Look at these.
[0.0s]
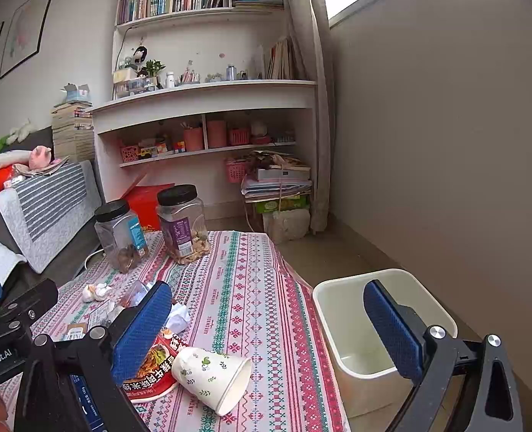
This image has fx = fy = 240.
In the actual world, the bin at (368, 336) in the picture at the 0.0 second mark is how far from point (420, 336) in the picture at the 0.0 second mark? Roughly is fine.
~53cm
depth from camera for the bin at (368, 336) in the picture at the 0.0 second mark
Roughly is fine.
~48cm
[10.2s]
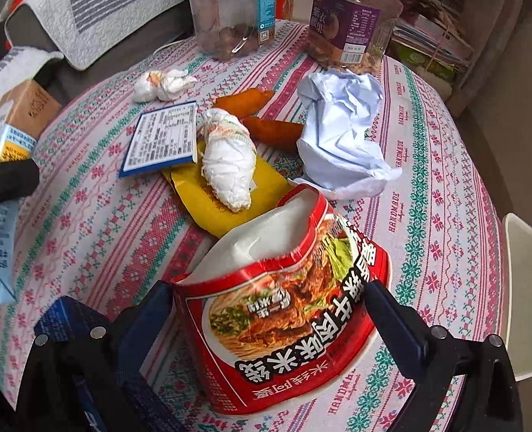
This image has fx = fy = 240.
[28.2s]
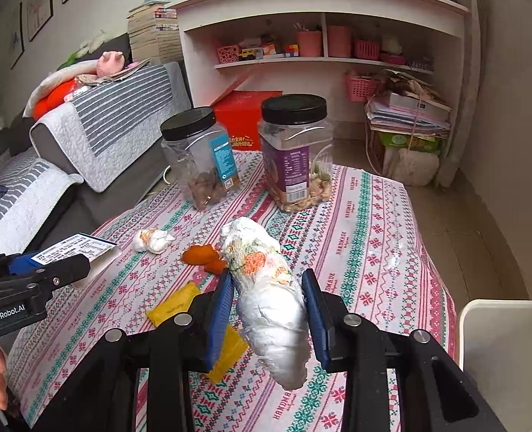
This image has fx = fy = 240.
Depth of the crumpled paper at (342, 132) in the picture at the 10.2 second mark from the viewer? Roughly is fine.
~13cm
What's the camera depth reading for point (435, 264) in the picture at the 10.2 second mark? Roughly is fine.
~16cm
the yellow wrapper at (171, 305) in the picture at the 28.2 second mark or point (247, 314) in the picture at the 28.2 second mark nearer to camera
Point (247, 314) in the picture at the 28.2 second mark
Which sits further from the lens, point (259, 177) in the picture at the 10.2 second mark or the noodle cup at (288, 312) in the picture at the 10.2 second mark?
Point (259, 177) in the picture at the 10.2 second mark
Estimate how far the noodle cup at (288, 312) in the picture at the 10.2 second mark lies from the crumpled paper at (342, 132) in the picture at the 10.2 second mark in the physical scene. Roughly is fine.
~11cm
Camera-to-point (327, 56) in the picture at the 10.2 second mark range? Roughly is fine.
~26cm
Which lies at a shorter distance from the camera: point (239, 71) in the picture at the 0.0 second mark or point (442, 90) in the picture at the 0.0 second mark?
Point (442, 90) in the picture at the 0.0 second mark
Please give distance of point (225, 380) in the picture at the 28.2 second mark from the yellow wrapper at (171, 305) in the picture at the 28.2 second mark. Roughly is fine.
~11cm
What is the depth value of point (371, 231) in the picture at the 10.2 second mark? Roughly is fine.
~17cm
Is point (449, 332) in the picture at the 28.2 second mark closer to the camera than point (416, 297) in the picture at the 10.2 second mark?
No
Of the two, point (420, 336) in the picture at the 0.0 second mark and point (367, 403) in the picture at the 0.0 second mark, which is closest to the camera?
Point (420, 336) in the picture at the 0.0 second mark
